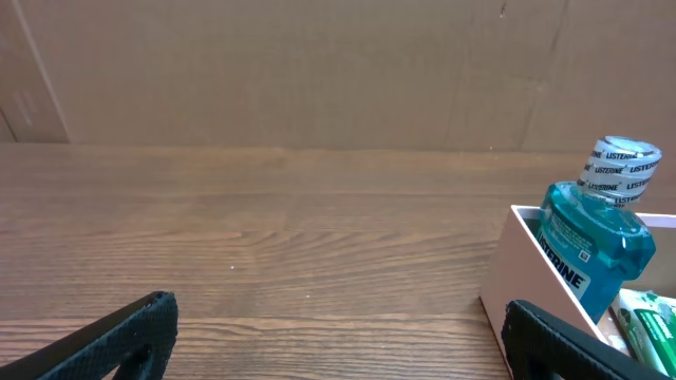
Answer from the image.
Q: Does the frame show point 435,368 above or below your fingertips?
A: below
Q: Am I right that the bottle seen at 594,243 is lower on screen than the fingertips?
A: no
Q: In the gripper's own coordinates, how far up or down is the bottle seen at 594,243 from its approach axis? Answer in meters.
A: 0.049 meters down
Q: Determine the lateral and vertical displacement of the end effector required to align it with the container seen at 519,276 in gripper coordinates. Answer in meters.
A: 0.135 meters to the right, then 0.097 meters down
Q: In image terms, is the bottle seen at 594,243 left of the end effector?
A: no
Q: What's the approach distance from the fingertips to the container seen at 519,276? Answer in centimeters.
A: 13.1 centimeters
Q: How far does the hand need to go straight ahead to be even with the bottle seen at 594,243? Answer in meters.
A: 0.103 meters
